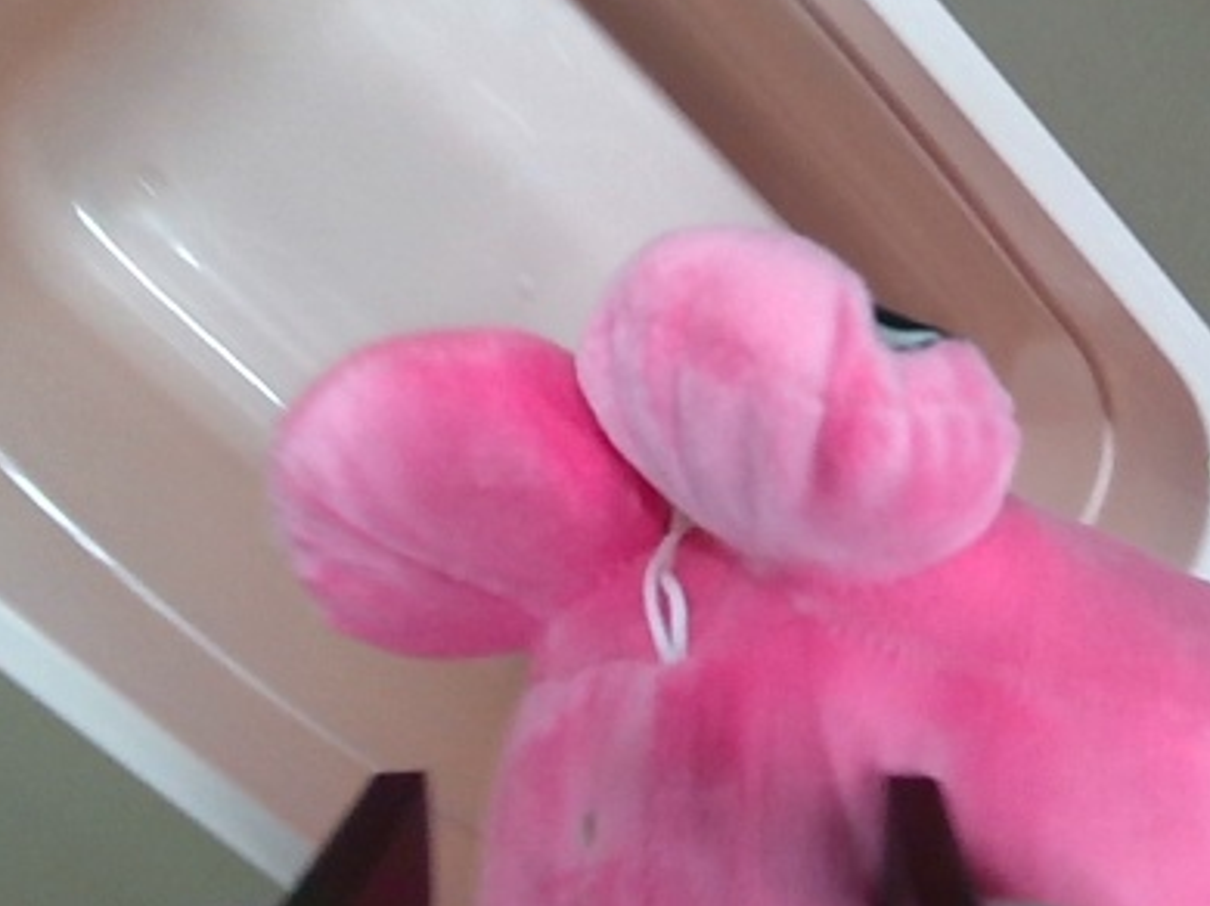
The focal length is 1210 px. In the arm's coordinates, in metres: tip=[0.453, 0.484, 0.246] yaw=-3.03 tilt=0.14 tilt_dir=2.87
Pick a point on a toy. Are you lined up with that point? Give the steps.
Toy: pixel (770, 575)
Spot straight below the gripper: (667, 839)
Gap right in the picture: about 0.017 m
Gap up in the picture: about 0.033 m
Picture right, in the arm's axes = (cos(yaw), sin(yaw)) = (cos(-3.03), sin(-3.03)) = (-0.994, -0.111)
Picture up, in the arm's axes = (-sin(yaw), cos(yaw)) = (0.111, -0.994)
Move = gap right * picture right + gap up * picture up = 0.017 * (-0.994, -0.111) + 0.033 * (0.111, -0.994) = (-0.013, -0.035) m
Goal = tip + move = (0.453, 0.484) + (-0.013, -0.035) = (0.440, 0.449) m
Length of the move = sqrt((-0.013)^2 + (-0.035)^2) = 0.037 m
Lined up (within 0.02 m)? 0.037 >= 0.02, so no
